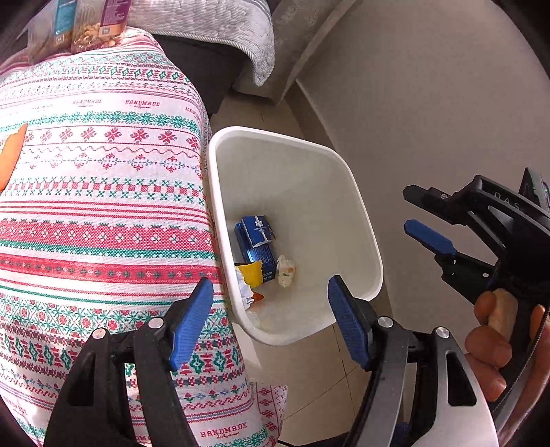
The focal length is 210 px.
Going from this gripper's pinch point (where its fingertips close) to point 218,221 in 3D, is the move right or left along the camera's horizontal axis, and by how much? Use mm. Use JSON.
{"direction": "left", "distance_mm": 43}

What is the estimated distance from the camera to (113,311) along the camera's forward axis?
0.111 metres

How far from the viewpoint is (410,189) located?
0.147 m

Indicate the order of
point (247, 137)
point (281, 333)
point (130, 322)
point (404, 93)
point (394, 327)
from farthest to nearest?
point (404, 93) → point (247, 137) → point (281, 333) → point (130, 322) → point (394, 327)

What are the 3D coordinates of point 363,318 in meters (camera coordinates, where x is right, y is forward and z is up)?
(0.038, 0.076, -0.038)

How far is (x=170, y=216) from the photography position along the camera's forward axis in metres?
0.156

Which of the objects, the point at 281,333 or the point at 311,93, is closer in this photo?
the point at 281,333

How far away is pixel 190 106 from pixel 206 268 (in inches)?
7.19

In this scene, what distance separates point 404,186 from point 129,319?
627mm

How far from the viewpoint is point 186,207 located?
166 mm

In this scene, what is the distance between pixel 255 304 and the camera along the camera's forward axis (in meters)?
0.426

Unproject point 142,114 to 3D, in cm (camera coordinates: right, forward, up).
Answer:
(-13.2, 16.7, 11.7)

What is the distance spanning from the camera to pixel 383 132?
50.9cm

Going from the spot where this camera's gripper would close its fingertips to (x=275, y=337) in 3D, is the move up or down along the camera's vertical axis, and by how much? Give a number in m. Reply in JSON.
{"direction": "down", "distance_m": 0.057}

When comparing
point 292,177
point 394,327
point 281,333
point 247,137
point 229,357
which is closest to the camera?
point 394,327

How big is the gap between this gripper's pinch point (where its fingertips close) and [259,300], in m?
0.323

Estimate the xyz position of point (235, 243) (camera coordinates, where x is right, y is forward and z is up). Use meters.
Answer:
(-0.074, 0.445, -0.034)

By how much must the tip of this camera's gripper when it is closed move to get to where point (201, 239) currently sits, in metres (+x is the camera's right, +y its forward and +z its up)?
(-0.055, 0.034, 0.026)

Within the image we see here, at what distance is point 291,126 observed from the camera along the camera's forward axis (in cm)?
73.2

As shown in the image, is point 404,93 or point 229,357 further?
point 404,93

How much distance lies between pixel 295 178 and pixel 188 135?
20.0 cm

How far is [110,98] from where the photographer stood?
0.490 ft

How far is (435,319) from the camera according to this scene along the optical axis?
17.06 inches

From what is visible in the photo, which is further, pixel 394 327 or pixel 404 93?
pixel 404 93

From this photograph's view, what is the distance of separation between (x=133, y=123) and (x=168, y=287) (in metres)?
0.160

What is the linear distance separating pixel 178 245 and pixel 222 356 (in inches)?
3.62

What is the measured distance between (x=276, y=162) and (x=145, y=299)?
240 mm
